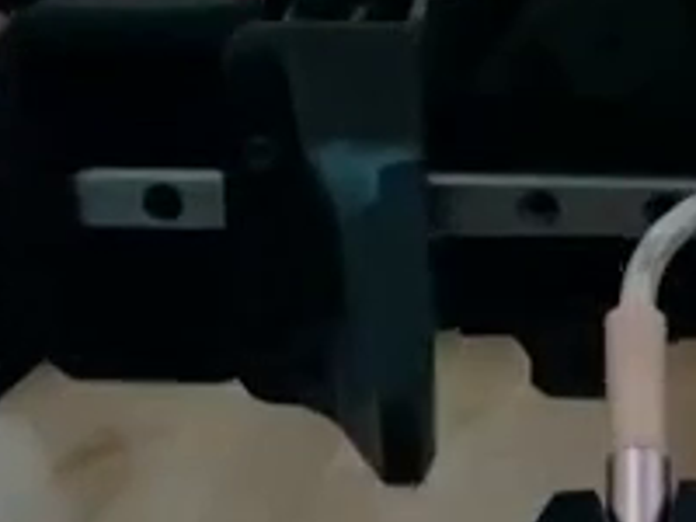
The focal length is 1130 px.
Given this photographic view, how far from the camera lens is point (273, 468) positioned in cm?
44.4

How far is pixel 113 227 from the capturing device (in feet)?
0.601

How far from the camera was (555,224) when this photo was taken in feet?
0.567

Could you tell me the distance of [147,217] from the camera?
183mm

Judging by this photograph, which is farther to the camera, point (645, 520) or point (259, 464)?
point (259, 464)

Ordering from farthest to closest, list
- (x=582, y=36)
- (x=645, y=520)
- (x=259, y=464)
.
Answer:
(x=259, y=464), (x=582, y=36), (x=645, y=520)

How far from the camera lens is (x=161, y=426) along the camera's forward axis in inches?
19.79

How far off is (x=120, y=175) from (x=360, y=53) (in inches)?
1.99

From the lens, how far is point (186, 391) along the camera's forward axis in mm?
526

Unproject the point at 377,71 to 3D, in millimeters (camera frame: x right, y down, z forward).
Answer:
(4, -24, 148)

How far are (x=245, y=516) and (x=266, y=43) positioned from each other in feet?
0.951

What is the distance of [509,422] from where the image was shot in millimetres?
432

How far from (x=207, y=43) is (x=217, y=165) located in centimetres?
1.8

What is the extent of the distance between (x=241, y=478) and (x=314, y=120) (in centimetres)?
31.4

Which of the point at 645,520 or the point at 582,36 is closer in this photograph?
the point at 645,520

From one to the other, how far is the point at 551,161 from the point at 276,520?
0.881 ft

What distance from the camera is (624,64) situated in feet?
0.556

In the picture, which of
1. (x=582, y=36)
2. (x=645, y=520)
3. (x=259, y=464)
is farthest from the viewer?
(x=259, y=464)

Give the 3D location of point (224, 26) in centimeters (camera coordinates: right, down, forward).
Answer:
(-1.8, -3.6, 18.1)

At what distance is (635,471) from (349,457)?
1.134 ft

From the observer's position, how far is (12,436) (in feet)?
1.734

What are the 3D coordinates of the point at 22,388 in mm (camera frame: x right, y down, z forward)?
(-156, 63, 575)
